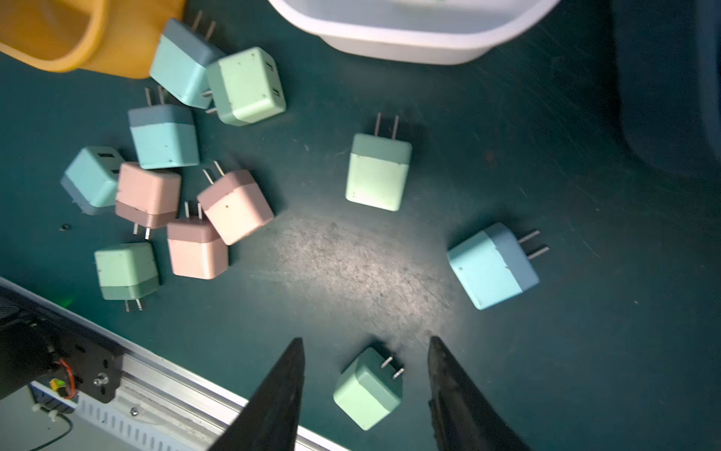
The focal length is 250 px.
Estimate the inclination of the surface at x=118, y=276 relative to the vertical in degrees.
87
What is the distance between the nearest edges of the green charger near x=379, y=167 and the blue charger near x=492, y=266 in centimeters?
4.8
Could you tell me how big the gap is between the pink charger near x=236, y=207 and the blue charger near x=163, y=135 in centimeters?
2.2
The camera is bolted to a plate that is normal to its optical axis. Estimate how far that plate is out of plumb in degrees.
75
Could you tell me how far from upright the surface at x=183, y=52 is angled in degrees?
87
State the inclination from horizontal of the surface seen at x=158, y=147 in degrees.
4
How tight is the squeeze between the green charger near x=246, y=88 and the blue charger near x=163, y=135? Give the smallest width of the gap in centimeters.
3.4
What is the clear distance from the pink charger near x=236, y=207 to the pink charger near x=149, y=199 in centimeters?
3.9
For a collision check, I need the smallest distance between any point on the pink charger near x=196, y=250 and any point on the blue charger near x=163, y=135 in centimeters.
2.9
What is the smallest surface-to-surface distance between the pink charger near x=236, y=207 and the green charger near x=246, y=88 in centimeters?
3.0
